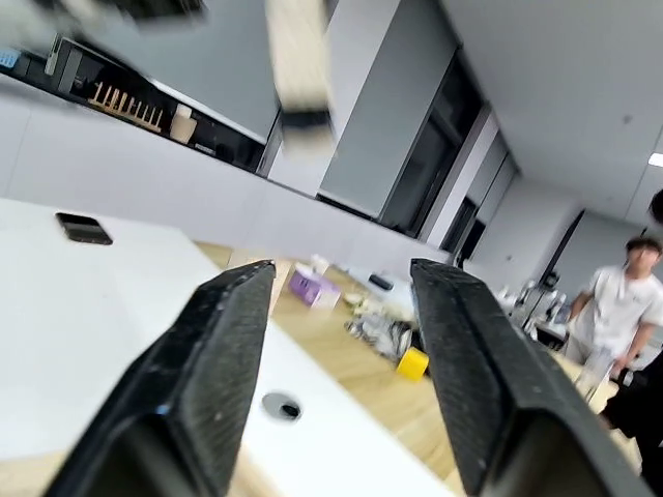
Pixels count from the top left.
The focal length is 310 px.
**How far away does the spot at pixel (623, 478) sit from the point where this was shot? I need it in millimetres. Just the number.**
43

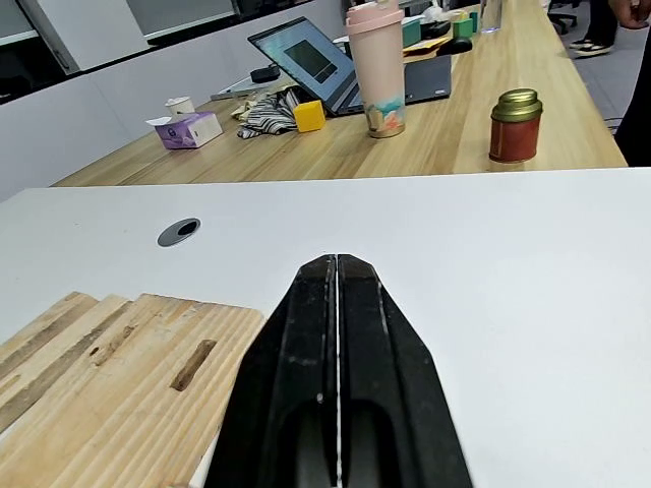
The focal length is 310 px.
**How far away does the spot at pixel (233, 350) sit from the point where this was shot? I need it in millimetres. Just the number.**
227

